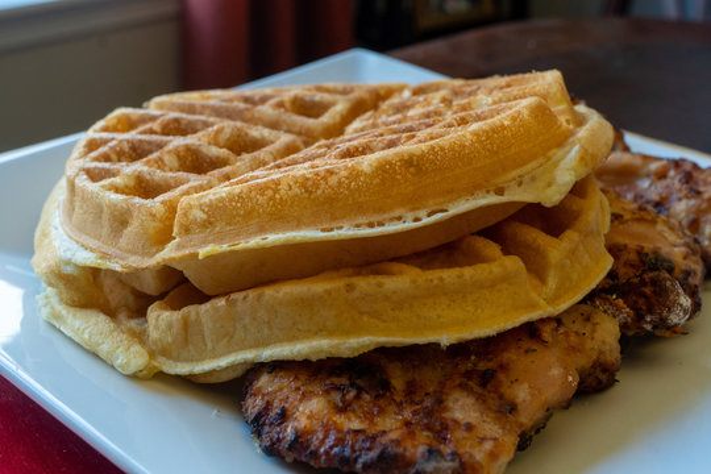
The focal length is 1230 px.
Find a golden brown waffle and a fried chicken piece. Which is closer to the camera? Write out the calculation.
Golden brown waffle: pixel (337, 300), depth ≈ 35.9 cm
Fried chicken piece: pixel (648, 271), depth ≈ 39.8 cm
Comparison: 35.9 < 39.8
Answer: golden brown waffle
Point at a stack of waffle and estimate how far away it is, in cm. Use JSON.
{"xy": [321, 221], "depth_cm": 36.0}
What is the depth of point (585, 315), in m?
0.38
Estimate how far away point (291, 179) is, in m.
0.37
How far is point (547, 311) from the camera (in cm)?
36.9
